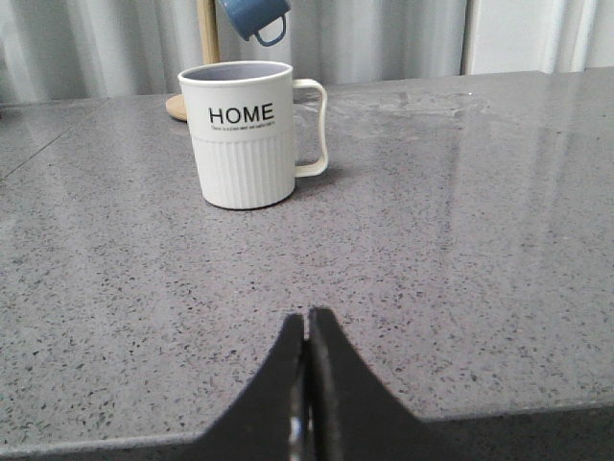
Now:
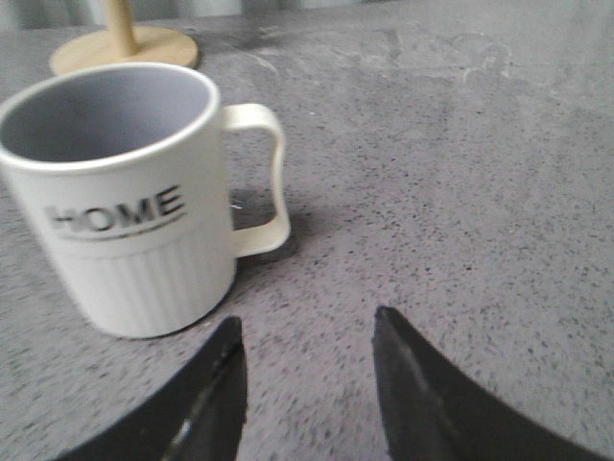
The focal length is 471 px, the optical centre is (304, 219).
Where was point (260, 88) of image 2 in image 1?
[307, 120]
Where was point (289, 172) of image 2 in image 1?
[327, 153]
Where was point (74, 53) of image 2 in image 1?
[180, 101]
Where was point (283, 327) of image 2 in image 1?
[324, 208]
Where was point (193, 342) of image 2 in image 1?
[270, 213]
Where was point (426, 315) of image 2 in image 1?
[411, 204]
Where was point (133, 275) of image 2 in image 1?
[244, 157]
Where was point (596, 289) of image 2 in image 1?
[521, 195]
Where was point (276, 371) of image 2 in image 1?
[320, 221]
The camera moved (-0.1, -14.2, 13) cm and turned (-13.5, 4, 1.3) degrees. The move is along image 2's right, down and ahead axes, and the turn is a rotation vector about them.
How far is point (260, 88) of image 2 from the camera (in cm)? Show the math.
In image 1: (307, 120)
Lens distortion: small
Without the rotation = (307, 120) rotated by (13.5, -4, -1.3) degrees = (269, -4)
Shift in y = -4 − 88 = -92 px
Pixels from centre = -4 − 219 = -223 px
Depth = (focal length × move down − pixels from centre × move ahead) ÷ shift = (471 × (-14.2) − (-223) × 13) ÷ (-92) = (-6688.2 − (-2899)) ÷ (-92) = -3789.2 ÷ (-92) = 41.2 cm
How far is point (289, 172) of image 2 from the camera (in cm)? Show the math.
In image 1: (327, 153)
Lens distortion: small
Without the rotation = (327, 153) rotated by (13.5, -4, -1.3) degrees = (291, 34)
Shift in y = 34 − 172 = -138 px
Pixels from centre = 34 − 219 = -185 px
Depth = (focal length × move down − pixels from centre × move ahead) ÷ shift = (471 × (-14.2) − (-185) × 13) ÷ (-138) = (-6688.2 − (-2405)) ÷ (-138) = -4283.2 ÷ (-138) = 31.0 cm
